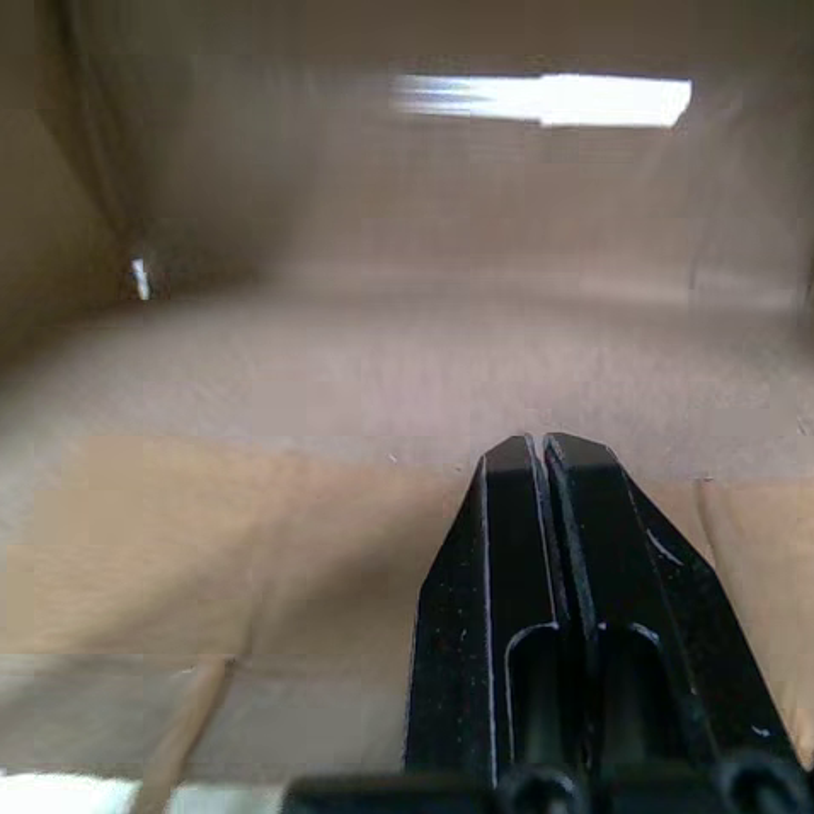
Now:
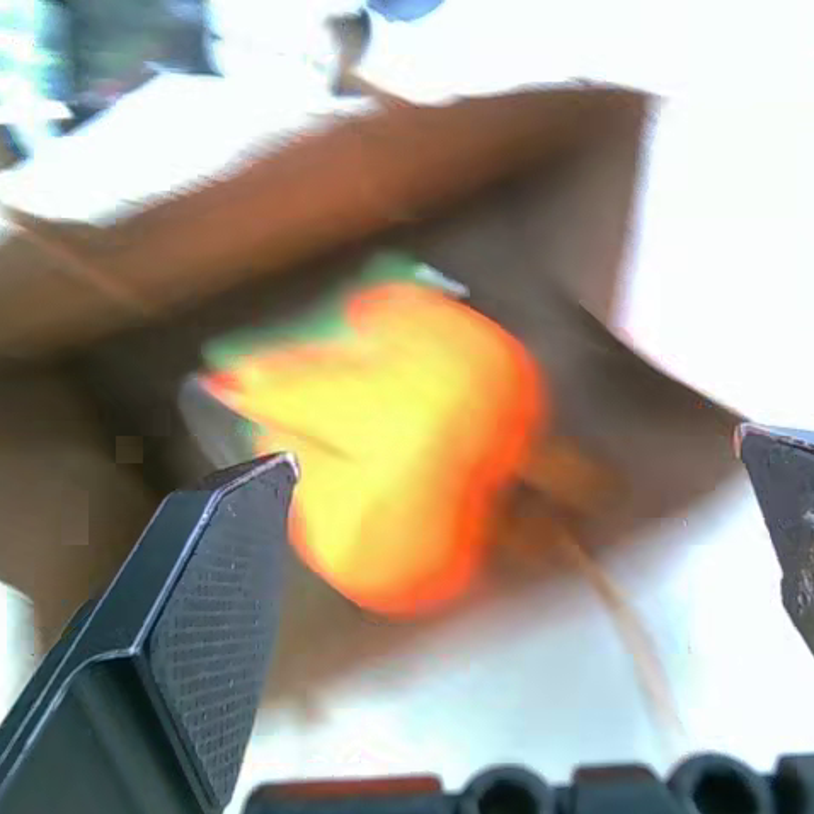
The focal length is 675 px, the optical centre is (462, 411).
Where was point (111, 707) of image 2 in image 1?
on the gripper
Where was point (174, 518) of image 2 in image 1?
on the gripper
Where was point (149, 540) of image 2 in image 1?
on the gripper
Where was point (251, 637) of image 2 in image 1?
on the gripper
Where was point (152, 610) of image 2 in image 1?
on the gripper
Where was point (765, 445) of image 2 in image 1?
on the gripper
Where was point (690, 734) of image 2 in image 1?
out of view
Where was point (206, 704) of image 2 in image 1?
on the gripper
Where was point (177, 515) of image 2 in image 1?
on the gripper
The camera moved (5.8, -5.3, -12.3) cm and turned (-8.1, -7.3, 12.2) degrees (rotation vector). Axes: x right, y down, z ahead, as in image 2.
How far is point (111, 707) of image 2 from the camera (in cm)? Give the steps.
In image 1: it moves with the camera, so can't triangulate
Depth by eye ≈ 6.0 cm
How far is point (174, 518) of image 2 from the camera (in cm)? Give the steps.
In image 1: it moves with the camera, so can't triangulate
Depth by eye ≈ 7.7 cm
